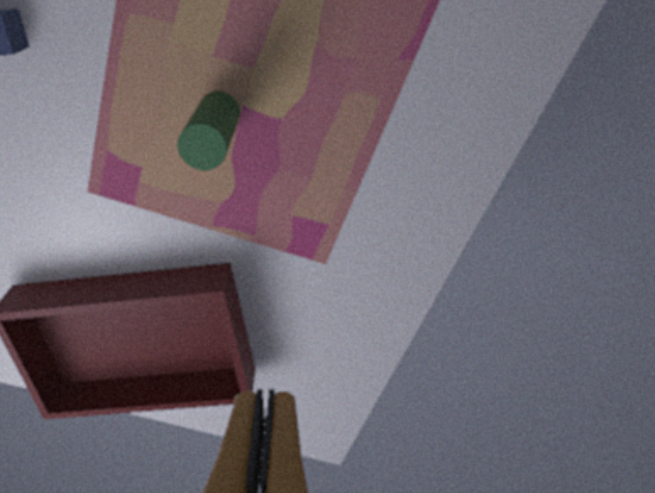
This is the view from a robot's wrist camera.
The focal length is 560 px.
Measured from the camera, the cylinder at (209, 131) is 376 millimetres away.
The estimated distance from pixel (163, 160) to the tray at (129, 341) is 209 millimetres.
The scene depth at the tray at (129, 341) is 570 millimetres.
Along the camera's viewing axis, pixel (166, 222) is 503 millimetres out.
Pixel (163, 160) sits 472 millimetres from the camera.
The range from the camera to pixel (112, 480) is 1917 millimetres.
Taking depth into account, the cylinder at (209, 131) and pixel (183, 224) are 150 millimetres apart.
